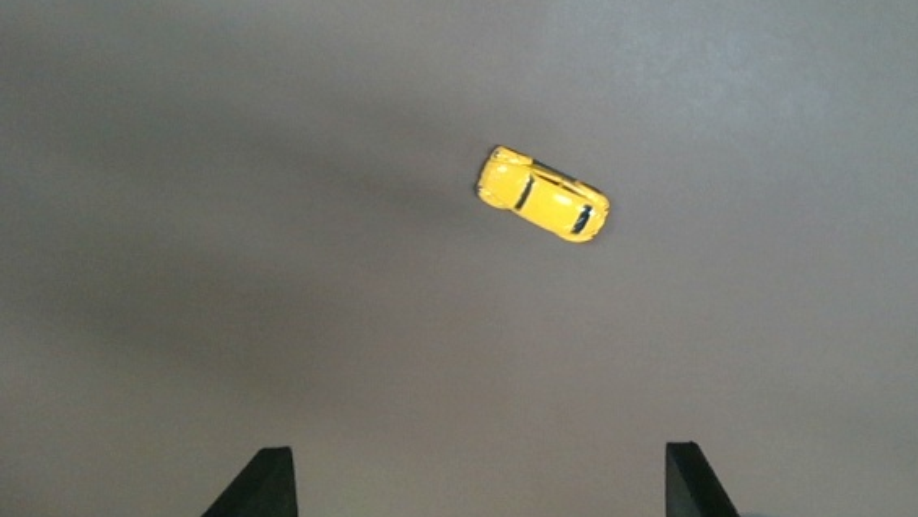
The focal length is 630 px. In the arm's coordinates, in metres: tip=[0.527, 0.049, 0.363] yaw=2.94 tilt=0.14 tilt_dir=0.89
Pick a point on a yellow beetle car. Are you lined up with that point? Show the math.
Yellow beetle car: at (558, 204)
Going straight down, the gripper lands at: (532, 199)
Gap right in the image ≈ 0.019 m
Gap up in the image ≈ -0.003 m
Image right, in the arm's axes = (cos(yaw), sin(yaw)) = (cos(2.94), sin(2.94)) = (-0.980, 0.200)
Image up, in the arm's axes = (-sin(yaw), cos(yaw)) = (-0.200, -0.980)
Move = gap right × image right + gap up × image up = 0.019 × (-0.980, 0.200) + (-0.003) × (-0.200, -0.980) = (-0.018, 0.007) m
Goal = tip + move = (0.527, 0.049) + (-0.018, 0.007) = (0.509, 0.056) m
Distance to move = √((-0.018)² + 0.007²) = 0.019 m
Lined up (within 0.02 m)? 0.019 < 0.02, so yes
